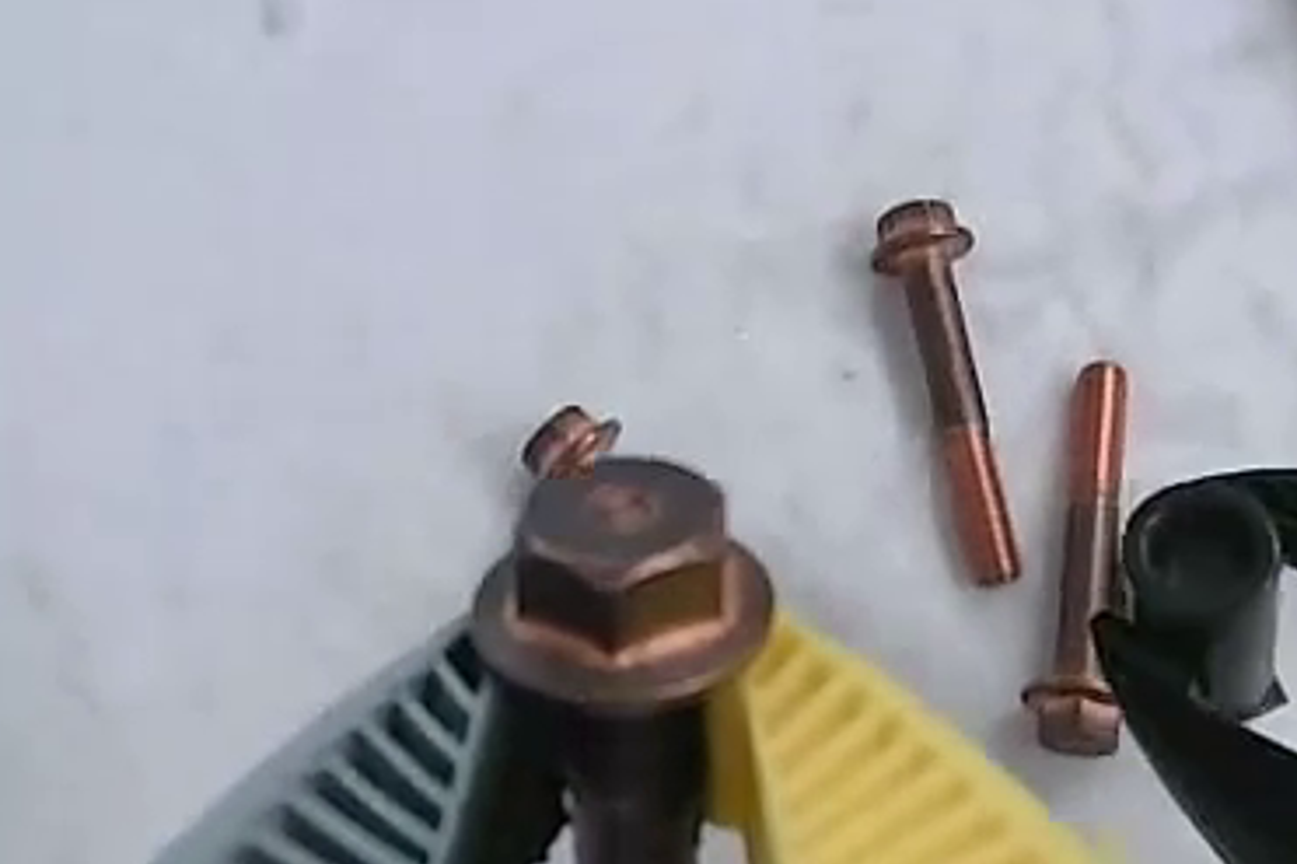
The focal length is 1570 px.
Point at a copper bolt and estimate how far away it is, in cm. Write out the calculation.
Location: (921, 236)
Opposite edges: (915, 200), (969, 574)
Span in the image = √((969 − 915)² + (574 − 200)²) = 378 px
Actual span ≈ 7.9 cm
Depth = focal length × actual span ÷ span in the image = 1570 × 7.9 ÷ 378 = 32.8 cm
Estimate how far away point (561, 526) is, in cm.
11.5
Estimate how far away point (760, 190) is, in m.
0.34
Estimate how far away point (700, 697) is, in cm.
11.3
